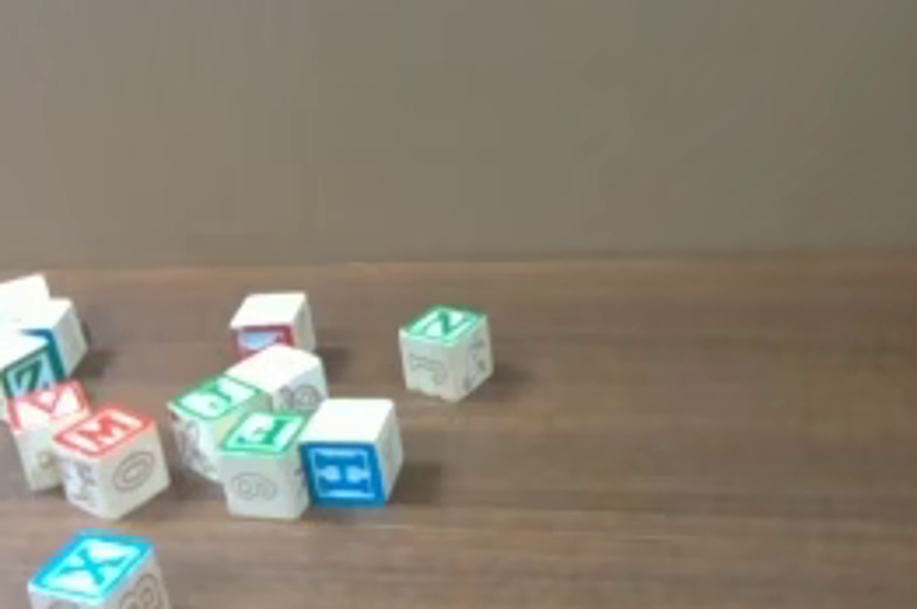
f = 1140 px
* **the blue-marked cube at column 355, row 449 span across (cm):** 3.7
